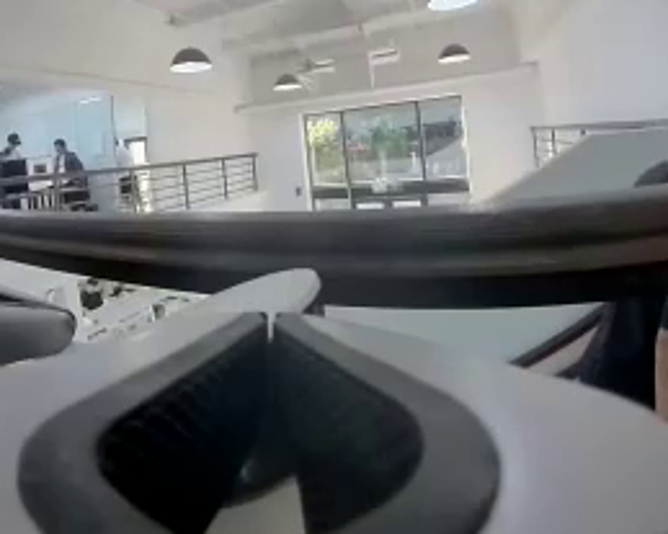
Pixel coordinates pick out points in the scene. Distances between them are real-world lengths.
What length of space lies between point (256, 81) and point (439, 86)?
2.955m

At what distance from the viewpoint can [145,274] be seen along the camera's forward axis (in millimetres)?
427

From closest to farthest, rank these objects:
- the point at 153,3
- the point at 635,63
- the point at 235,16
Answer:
the point at 635,63 → the point at 153,3 → the point at 235,16

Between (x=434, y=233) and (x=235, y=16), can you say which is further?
(x=235, y=16)

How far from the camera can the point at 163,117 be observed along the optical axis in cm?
496.8

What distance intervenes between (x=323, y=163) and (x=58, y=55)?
4243 mm

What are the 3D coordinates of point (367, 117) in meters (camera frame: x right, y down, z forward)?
(0.567, -2.272, 5.746)

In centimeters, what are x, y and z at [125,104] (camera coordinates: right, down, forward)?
(-300.3, -217.4, 470.0)

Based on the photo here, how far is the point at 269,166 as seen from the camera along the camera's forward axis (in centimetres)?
597.8

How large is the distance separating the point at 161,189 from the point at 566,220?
18.731 ft

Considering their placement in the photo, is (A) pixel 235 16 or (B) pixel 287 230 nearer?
(B) pixel 287 230

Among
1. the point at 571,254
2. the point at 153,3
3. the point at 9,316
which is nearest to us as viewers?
the point at 9,316

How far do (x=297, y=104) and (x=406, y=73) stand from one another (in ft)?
5.836

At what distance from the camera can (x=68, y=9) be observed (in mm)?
3472

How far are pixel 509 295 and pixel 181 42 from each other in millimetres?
6238

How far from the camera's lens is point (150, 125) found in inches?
192.04

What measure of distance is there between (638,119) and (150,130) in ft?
18.765

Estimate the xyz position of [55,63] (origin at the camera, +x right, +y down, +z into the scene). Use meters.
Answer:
(-3.534, -2.338, 3.644)

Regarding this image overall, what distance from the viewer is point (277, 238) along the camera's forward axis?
36.1 cm

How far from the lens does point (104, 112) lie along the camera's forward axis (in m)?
4.562

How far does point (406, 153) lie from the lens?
5779mm

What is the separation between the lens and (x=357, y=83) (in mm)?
5570
